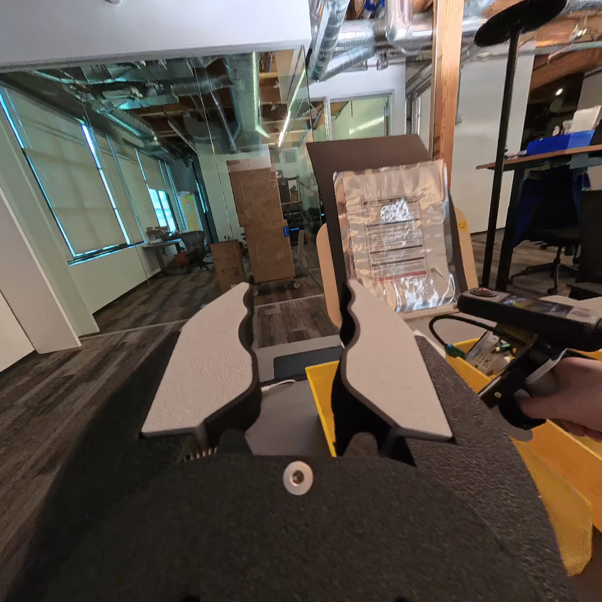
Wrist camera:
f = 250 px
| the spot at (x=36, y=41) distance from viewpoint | 1.96 m |
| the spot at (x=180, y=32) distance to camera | 2.07 m |
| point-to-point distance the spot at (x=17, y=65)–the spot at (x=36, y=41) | 0.24 m |
